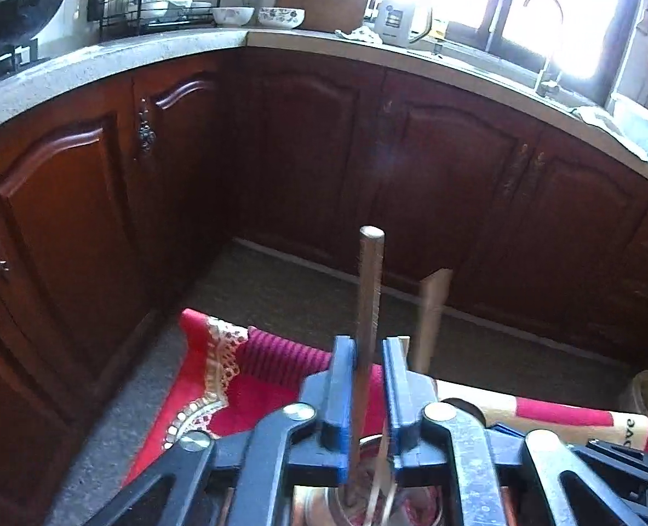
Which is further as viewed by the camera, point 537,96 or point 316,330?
point 316,330

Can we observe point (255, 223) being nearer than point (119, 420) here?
No

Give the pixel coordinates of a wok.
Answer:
[2, 25]

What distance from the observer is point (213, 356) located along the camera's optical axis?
0.348 m

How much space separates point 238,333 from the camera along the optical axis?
0.332 meters

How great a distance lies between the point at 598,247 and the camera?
738 millimetres

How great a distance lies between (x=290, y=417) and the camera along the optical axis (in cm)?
8.1

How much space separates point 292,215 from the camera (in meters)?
1.062

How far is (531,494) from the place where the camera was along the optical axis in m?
0.051

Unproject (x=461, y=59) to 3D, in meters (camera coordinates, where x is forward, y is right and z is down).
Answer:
(1.033, 0.493, -0.774)

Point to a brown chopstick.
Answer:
(370, 294)

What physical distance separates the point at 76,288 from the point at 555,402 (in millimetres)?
1346

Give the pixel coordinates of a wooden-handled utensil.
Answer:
[433,316]

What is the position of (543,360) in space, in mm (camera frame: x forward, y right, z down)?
(978, 765, 349)

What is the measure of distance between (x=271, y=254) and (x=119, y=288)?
0.621 meters

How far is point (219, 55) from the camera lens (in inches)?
27.98

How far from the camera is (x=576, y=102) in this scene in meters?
0.879

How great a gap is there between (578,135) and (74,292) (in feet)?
3.785

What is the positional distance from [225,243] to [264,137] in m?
0.418

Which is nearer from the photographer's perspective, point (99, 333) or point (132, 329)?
point (99, 333)
